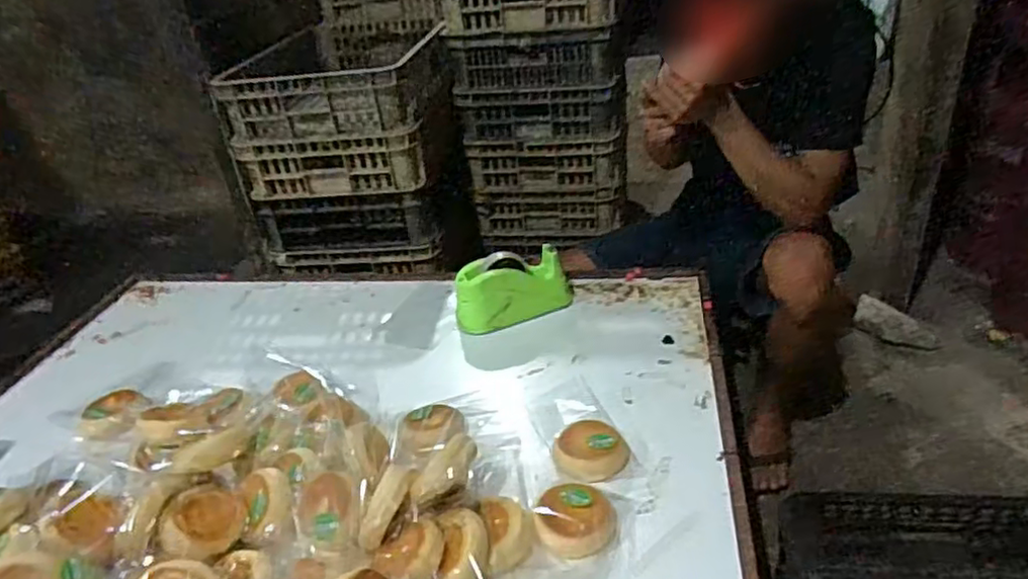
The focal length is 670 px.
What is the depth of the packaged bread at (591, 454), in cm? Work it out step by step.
Edge pixels: (551, 451), (630, 451)
Actual size ≈ 10.3 cm
Size in the image = 630 − 551 = 79 px
Distance from the camera = focal length × actual size ÷ size in the image = 670 × 10.3 ÷ 79 = 87.4 cm
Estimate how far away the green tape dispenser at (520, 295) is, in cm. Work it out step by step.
Edge pixels: (455, 319), (568, 280)
Actual size ≈ 20.8 cm
Size in the image = √((568 − 455)² + (319 − 280)²) = 120 px
Distance from the camera = focal length × actual size ÷ size in the image = 670 × 20.8 ÷ 120 = 116.1 cm
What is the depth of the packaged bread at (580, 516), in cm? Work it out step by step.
Edge pixels: (533, 520), (617, 520)
Actual size ≈ 9.5 cm
Size in the image = 617 − 533 = 84 px
Distance from the camera = focal length × actual size ÷ size in the image = 670 × 9.5 ÷ 84 = 75.8 cm
